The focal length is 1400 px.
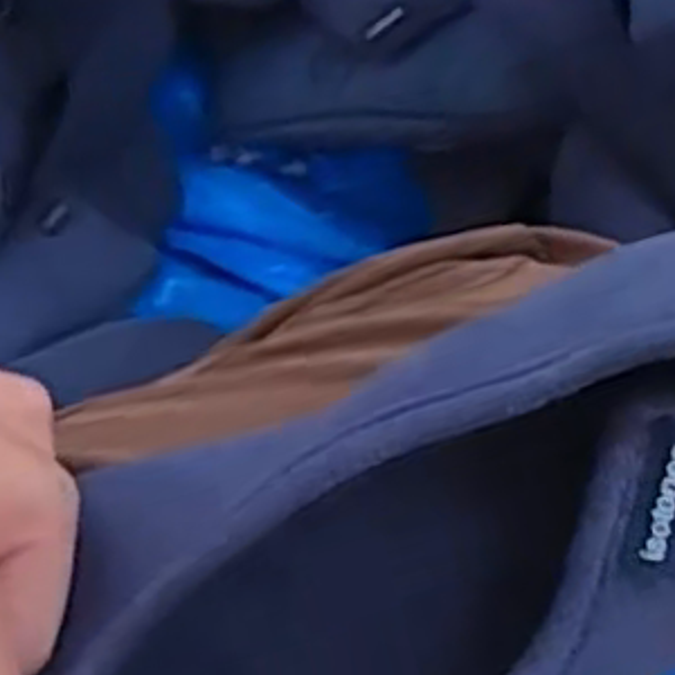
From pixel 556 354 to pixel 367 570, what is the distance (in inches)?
2.50

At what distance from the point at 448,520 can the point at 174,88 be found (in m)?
0.572

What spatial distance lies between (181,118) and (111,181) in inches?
2.19

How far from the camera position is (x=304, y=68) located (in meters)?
0.777

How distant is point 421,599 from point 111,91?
0.560 m

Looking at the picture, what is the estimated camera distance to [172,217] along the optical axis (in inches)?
33.47

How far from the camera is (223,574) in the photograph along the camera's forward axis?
0.946ft

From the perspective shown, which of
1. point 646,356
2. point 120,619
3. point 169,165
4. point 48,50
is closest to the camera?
point 646,356

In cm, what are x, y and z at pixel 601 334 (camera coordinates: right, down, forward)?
(5.0, -0.1, 26.4)

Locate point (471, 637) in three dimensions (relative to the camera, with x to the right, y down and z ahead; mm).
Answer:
(28, 62, 297)

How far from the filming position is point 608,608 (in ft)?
0.878

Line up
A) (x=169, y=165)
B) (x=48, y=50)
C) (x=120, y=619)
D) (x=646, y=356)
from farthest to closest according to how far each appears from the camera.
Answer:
1. (x=169, y=165)
2. (x=48, y=50)
3. (x=120, y=619)
4. (x=646, y=356)

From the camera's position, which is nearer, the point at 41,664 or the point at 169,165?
the point at 41,664

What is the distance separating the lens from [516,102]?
2.292ft

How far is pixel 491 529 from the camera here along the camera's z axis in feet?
0.982

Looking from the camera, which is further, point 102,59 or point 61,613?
point 102,59

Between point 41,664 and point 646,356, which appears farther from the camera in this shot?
point 41,664

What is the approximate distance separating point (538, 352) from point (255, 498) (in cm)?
6.3

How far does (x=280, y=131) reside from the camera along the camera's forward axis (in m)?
0.778

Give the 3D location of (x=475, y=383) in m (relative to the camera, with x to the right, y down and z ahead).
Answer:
(0.027, 0.009, 0.272)

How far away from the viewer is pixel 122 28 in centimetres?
78.1

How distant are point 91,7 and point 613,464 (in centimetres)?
56.1

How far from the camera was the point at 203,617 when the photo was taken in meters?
0.286
